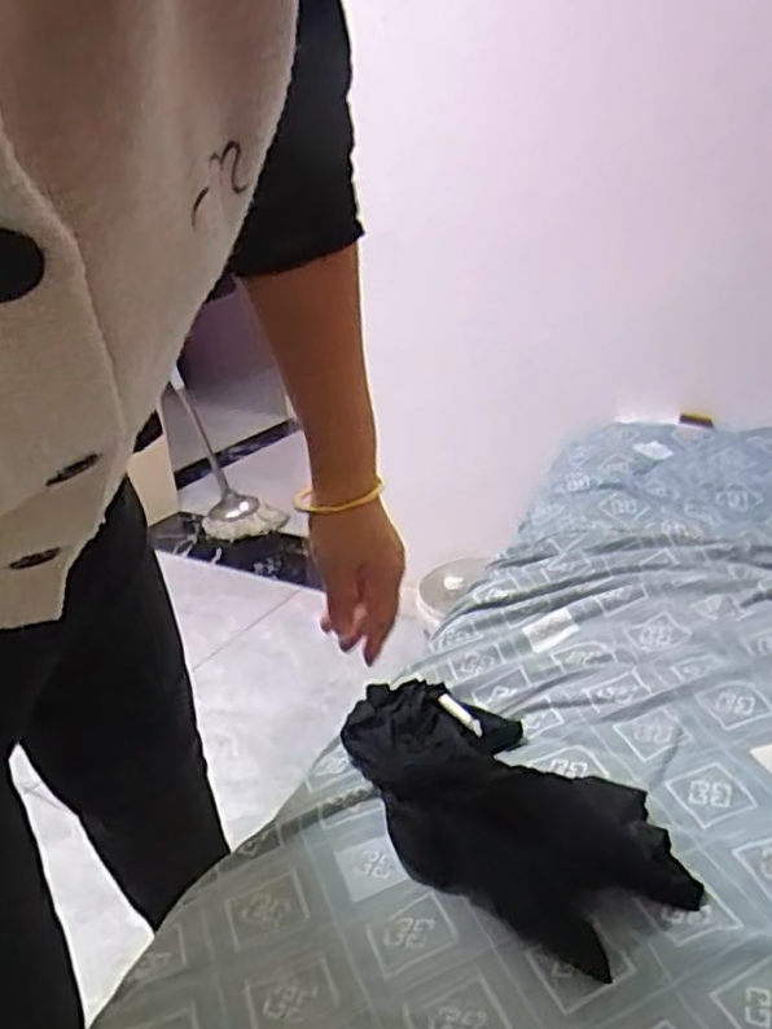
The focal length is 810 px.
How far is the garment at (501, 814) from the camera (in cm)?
65.8
